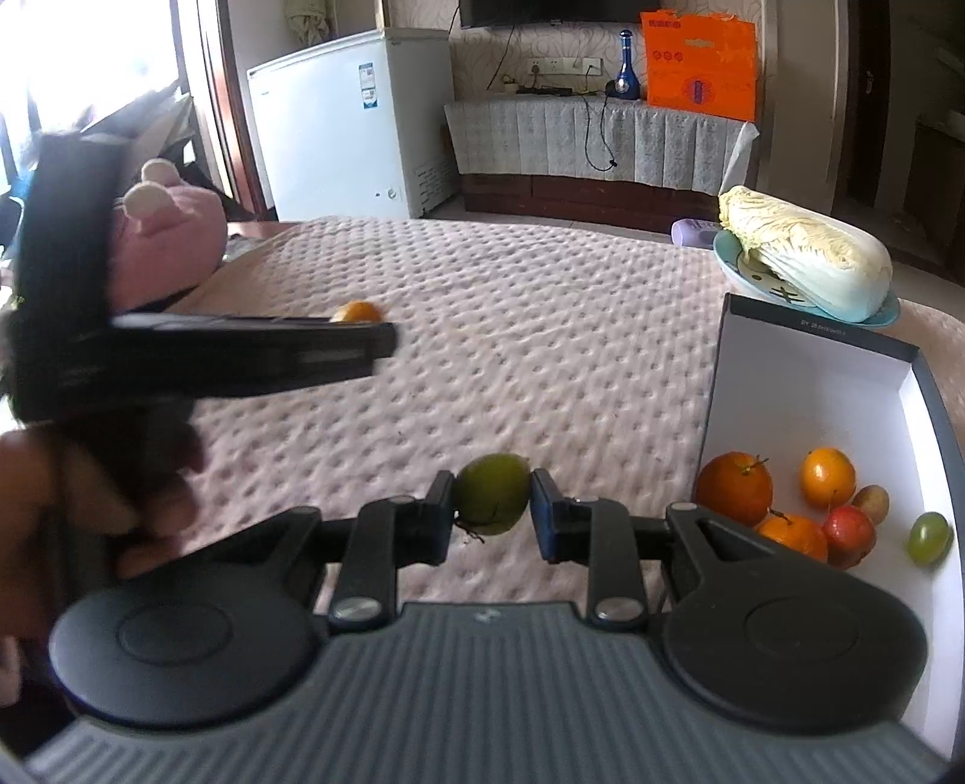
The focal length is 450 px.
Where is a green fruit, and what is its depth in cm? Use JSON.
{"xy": [492, 493], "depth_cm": 12.3}
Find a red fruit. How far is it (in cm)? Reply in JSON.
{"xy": [849, 534], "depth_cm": 14.5}
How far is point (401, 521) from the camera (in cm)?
9.0
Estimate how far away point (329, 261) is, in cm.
48.2
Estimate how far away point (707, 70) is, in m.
1.151
